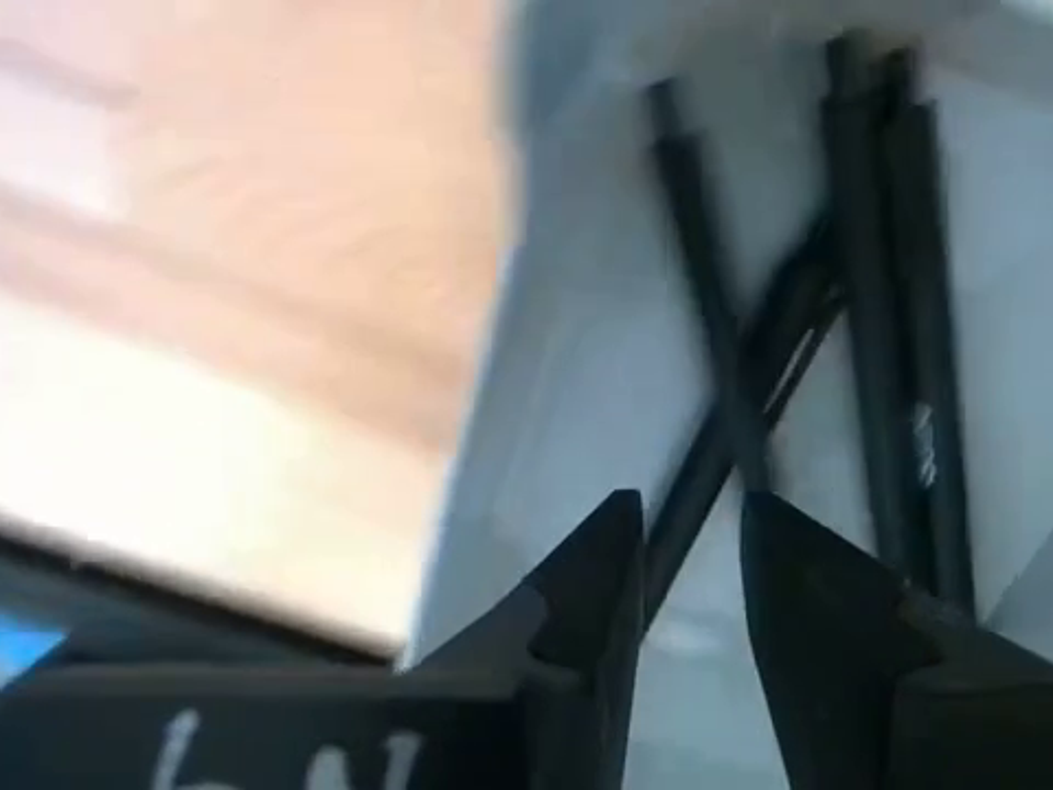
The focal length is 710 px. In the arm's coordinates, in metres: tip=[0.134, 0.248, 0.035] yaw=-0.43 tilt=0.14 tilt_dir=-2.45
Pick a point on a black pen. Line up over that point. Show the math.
Black pen: at (711, 448)
Where the gripper would land: (694, 377)
Offset right in the picture ≈ 0.004 m
Offset up in the picture ≈ -0.015 m
Picture right, in the arm's axes = (cos(yaw), sin(yaw)) = (cos(-0.43), sin(-0.43)) = (0.909, -0.417)
Picture up, in the arm's axes = (-sin(yaw), cos(yaw)) = (0.417, 0.909)
Move = offset right × picture right + offset up × picture up = 0.004 × (0.909, -0.417) + (-0.015) × (0.417, 0.909) = (-0.003, -0.015) m
Goal = tip + move = (0.134, 0.248) + (-0.003, -0.015) = (0.131, 0.233) m
Length of the move = √((-0.003)² + (-0.015)²) = 0.015 m
Lined up before the move (within 0.02 m)? 0.015 < 0.02, so yes
